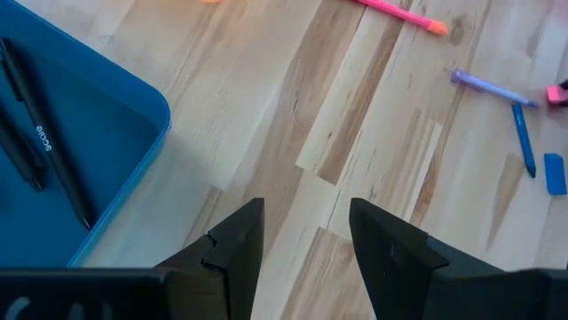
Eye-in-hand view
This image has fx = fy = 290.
If the purple pen seen at (462, 76) slid sideways at a constant speed, which way, left or right, would get it out of the photo sooner?
right
Seen from the camera, to align the gripper with the purple pen seen at (462, 76), should I move the gripper left or right?
right
